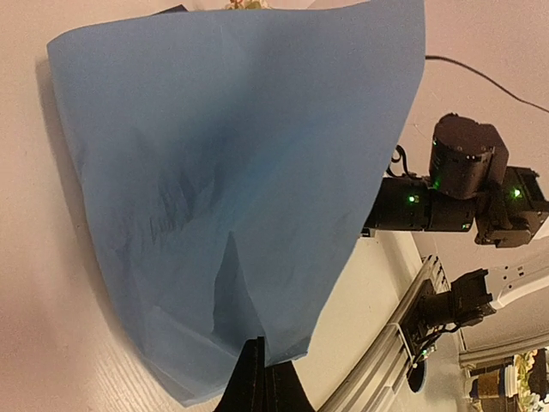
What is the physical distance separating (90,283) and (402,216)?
281mm

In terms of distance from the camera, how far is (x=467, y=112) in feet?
1.692

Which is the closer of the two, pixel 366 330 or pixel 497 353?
pixel 366 330

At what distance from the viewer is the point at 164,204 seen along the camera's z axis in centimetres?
22.6

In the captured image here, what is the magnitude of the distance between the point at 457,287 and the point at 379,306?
156mm

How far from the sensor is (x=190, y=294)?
21.5 centimetres

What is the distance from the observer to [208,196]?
24.0 centimetres

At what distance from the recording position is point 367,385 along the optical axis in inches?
12.50

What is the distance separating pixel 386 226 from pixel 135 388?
0.270 metres

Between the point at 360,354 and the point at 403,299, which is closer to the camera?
the point at 360,354

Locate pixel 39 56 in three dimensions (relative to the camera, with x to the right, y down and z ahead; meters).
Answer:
(-0.226, -0.144, 0.204)

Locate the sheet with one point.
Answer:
[232, 172]

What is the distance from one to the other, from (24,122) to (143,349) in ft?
0.692

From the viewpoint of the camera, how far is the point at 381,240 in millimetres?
504

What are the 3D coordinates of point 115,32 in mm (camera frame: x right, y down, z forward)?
(-131, -146, 200)

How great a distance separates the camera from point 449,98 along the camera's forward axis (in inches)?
21.14

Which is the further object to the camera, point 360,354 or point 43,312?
point 360,354

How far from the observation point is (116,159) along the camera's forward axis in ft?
0.694
